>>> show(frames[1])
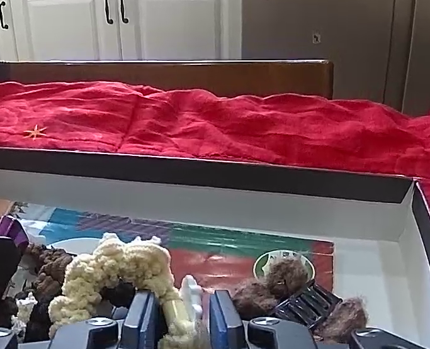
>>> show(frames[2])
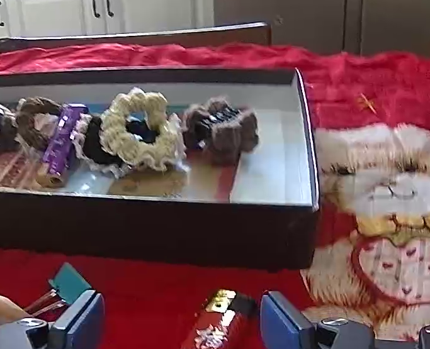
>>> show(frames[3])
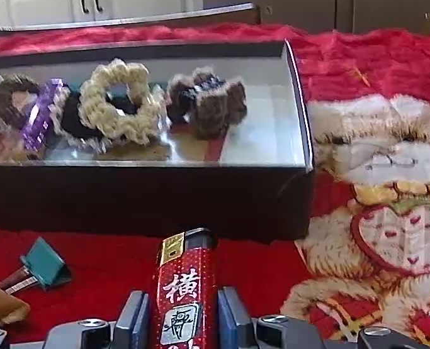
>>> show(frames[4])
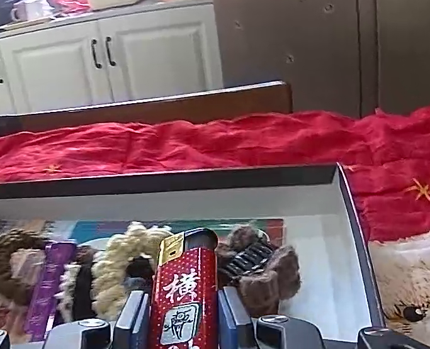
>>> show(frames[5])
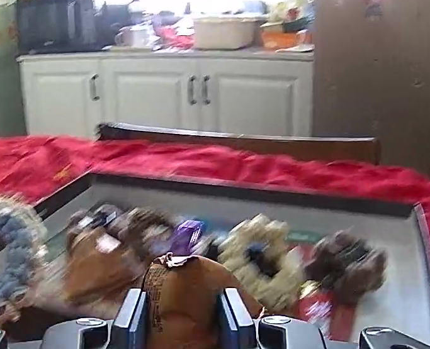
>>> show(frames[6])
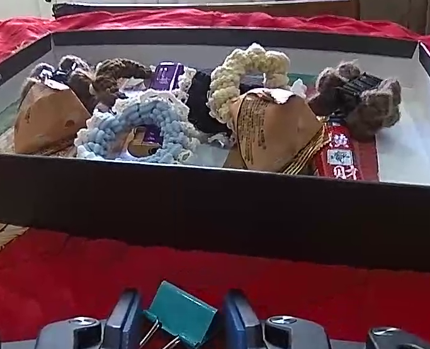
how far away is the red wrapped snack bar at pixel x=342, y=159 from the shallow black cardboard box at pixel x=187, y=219 About 8.6 cm.
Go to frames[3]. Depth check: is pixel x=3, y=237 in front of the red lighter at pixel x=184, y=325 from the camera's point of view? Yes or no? No.
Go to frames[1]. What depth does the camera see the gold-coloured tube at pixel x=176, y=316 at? About 13.0 cm.
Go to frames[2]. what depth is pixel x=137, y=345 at About 20.7 cm.
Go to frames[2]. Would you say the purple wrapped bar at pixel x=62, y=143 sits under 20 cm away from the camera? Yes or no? No.
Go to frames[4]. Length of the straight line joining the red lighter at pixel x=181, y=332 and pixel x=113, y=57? About 168.8 cm.
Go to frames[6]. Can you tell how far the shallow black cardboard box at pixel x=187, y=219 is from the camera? About 19.5 cm.
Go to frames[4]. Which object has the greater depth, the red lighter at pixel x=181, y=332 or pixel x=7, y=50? Pixel x=7, y=50.
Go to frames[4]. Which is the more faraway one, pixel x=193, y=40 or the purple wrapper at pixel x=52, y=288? Pixel x=193, y=40.
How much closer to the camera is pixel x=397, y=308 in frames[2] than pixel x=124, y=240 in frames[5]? 13.2 cm.
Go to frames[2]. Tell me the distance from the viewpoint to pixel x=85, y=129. About 32.9 cm.
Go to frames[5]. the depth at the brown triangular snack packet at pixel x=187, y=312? About 13.3 cm.
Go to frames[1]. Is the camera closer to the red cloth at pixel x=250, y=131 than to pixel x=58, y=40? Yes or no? Yes.
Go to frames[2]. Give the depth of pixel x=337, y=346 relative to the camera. About 8.4 cm.
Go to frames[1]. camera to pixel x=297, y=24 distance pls About 116.0 cm.
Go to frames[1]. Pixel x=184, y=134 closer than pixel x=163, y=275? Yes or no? No.
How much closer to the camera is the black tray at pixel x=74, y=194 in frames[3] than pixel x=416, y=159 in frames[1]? 10.2 cm.
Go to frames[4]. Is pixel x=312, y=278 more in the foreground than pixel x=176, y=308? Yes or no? No.
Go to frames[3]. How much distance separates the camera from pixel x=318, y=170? About 28.2 cm.
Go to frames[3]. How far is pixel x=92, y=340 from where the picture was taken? About 9.0 cm.
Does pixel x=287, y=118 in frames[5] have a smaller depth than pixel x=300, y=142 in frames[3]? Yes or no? No.
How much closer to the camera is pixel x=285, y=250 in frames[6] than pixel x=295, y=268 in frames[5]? 12.4 cm.
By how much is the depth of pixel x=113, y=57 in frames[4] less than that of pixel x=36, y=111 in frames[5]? 43.2 cm.
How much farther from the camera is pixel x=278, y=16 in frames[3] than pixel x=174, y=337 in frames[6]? 117.6 cm.
